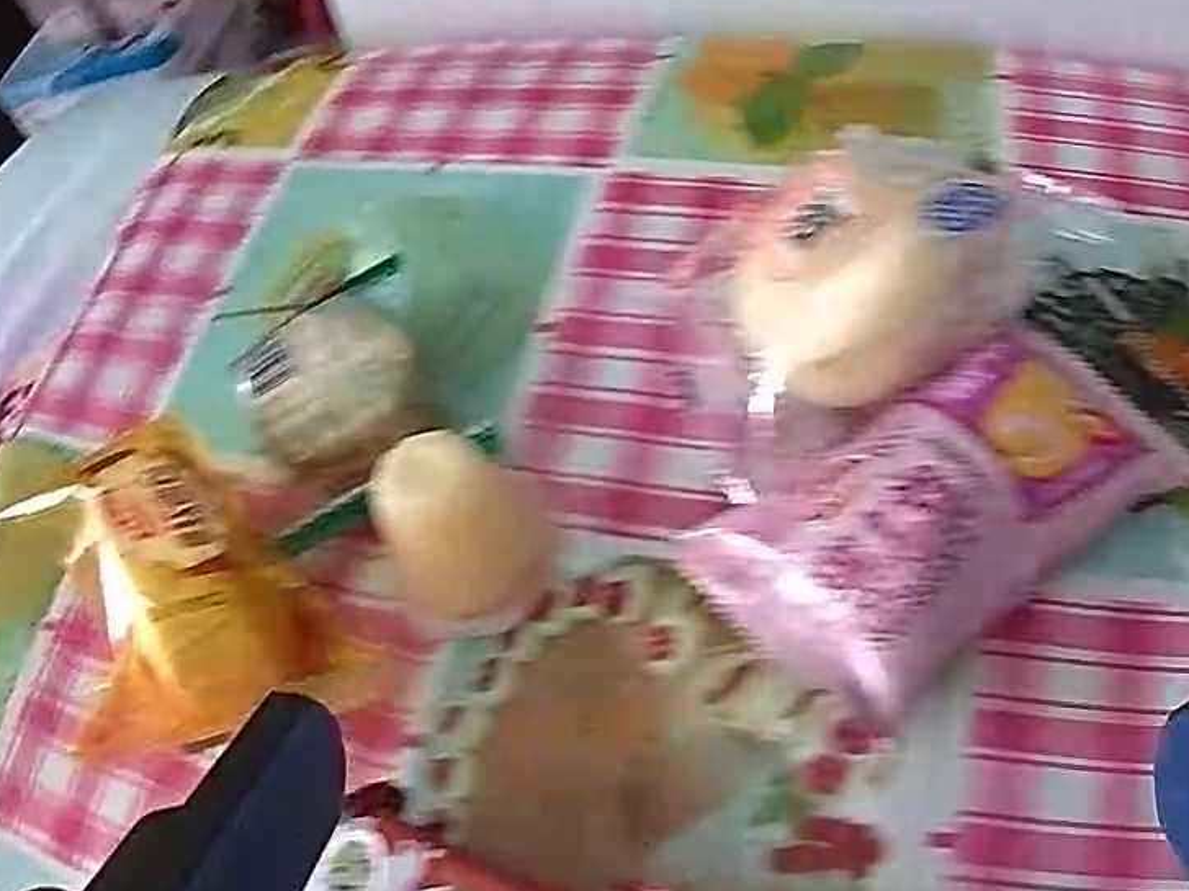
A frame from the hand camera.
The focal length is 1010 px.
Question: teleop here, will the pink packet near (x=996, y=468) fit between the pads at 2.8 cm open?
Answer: no

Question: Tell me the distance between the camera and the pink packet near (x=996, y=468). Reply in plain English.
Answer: 20 cm or so.

